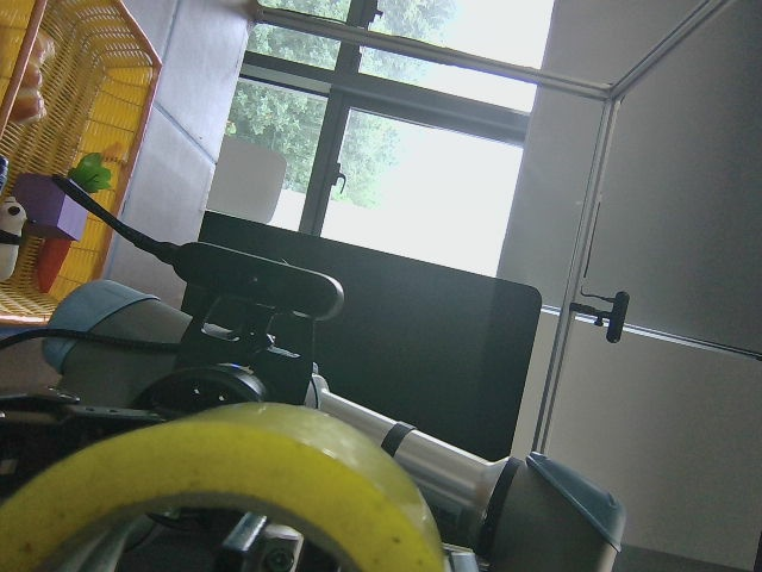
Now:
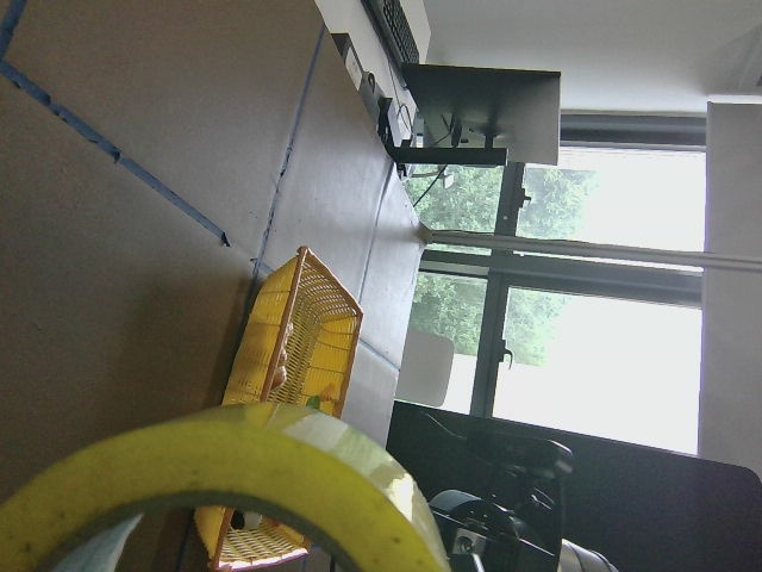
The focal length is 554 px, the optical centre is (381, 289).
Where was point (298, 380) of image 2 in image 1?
[71, 131]
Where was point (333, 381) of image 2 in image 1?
[121, 140]
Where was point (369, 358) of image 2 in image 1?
[176, 137]
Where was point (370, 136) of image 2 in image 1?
out of view
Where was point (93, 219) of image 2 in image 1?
out of view
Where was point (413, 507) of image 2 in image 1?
on the gripper
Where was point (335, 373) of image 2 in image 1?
[122, 131]
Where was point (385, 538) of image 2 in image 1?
moved
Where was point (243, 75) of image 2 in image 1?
out of view
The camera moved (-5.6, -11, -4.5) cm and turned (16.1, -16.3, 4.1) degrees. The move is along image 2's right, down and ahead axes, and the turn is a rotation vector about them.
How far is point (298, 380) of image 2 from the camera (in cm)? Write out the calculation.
In image 1: (71, 131)
Lens distortion: small
Corrected for the turn = (71, 131) rotated by (-16.1, 16.3, -4.1) degrees = (257, 314)
Disparity in y = 314 - 380 = -66 px
Pixels from centre = 314 - 289 = 25 px
Depth = (focal length × move down - pixels from centre × move ahead) / disparity = (554 × (-11) - 25 × (-4.5)) / (-66) = (-6094 - (-112.5)) / (-66) = -5981.5 / (-66) = 90.6 cm
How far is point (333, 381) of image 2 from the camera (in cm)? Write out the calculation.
In image 1: (121, 140)
Lens distortion: small
Corrected for the turn = (121, 140) rotated by (-16.1, 16.3, -4.1) degrees = (297, 317)
Disparity in y = 317 - 381 = -64 px
Pixels from centre = 317 - 289 = 28 px
Depth = (focal length × move down - pixels from centre × move ahead) / disparity = (554 × (-11) - 28 × (-4.5)) / (-64) = (-6094 - (-126)) / (-64) = -5968 / (-64) = 93.2 cm
